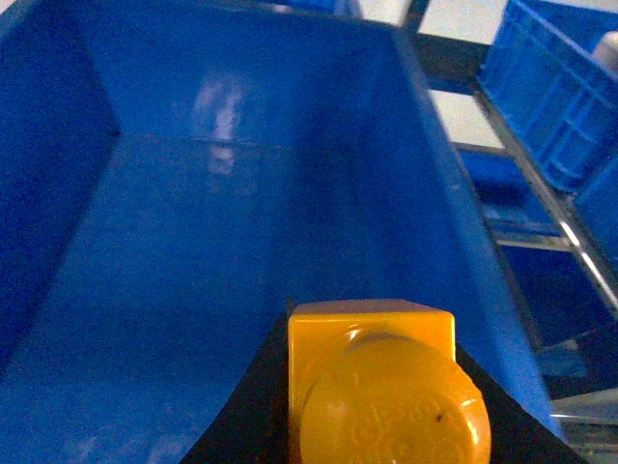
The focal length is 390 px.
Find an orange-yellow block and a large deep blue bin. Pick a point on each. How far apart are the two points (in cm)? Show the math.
Orange-yellow block: pixel (381, 388), depth ~ 6.0 cm
Large deep blue bin: pixel (242, 243), depth ~ 42.7 cm
Gap in the image plane ~ 9.3 cm
Depth gap = 42.7 - 6.0 = 36.7 cm
Distance = sqrt(gap in the image plane**2 + depth gap**2) = sqrt(9.3**2 + 36.7**2) = 37.9 cm
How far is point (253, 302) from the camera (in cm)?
38.6
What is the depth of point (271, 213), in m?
0.458
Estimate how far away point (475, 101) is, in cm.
87.9
